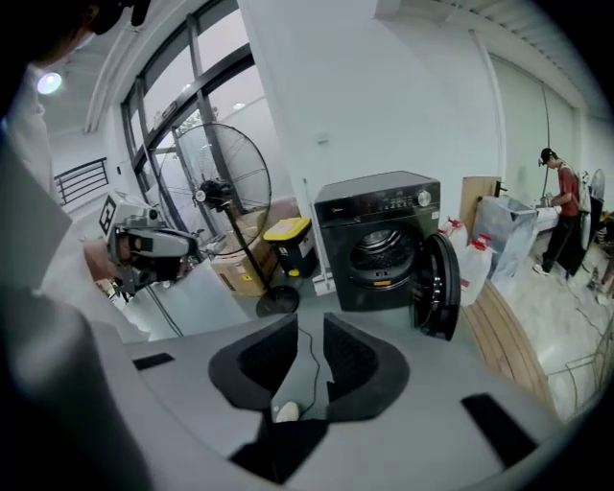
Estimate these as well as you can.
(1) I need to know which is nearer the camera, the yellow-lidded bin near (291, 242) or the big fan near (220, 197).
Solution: I'd say the big fan.
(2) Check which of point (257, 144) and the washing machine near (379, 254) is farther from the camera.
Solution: I'd go with point (257, 144).
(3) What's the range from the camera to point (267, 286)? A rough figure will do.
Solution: I'd say 1.15 metres.
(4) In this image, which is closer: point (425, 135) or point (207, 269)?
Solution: Point (425, 135) is closer.
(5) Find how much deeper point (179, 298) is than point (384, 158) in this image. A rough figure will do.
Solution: 0.71 metres more distance.
